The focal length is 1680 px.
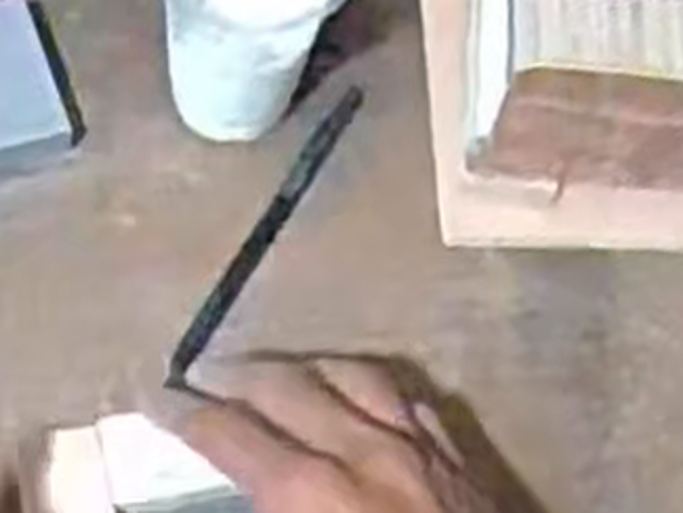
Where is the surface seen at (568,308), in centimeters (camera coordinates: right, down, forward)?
(8.2, 1.9, 61.5)

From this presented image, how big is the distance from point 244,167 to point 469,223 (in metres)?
0.09

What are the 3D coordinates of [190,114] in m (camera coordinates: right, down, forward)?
(-0.056, -0.053, 0.621)

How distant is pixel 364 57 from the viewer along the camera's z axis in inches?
25.64

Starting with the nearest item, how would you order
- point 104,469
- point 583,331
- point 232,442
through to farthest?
1. point 232,442
2. point 104,469
3. point 583,331

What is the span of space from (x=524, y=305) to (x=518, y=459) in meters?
0.06

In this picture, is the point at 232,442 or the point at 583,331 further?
the point at 583,331

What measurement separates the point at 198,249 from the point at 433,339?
0.301 feet

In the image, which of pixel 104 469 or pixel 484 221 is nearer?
pixel 104 469

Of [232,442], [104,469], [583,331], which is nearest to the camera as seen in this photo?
[232,442]

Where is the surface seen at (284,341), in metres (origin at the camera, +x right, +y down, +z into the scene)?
(-0.021, 0.031, 0.608)

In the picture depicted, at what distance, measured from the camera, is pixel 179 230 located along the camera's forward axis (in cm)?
61.2

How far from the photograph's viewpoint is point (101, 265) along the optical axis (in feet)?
1.97

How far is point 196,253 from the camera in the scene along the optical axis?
2.001 feet

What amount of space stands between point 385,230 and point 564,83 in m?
0.10

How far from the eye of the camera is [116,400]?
0.58 metres

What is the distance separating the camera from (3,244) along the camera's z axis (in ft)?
1.96

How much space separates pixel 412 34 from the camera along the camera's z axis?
0.66 metres

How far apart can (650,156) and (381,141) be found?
101mm

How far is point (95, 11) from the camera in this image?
0.65 metres

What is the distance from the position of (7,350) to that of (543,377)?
191 mm

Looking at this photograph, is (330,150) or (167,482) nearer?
(167,482)

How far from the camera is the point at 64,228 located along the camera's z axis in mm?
604
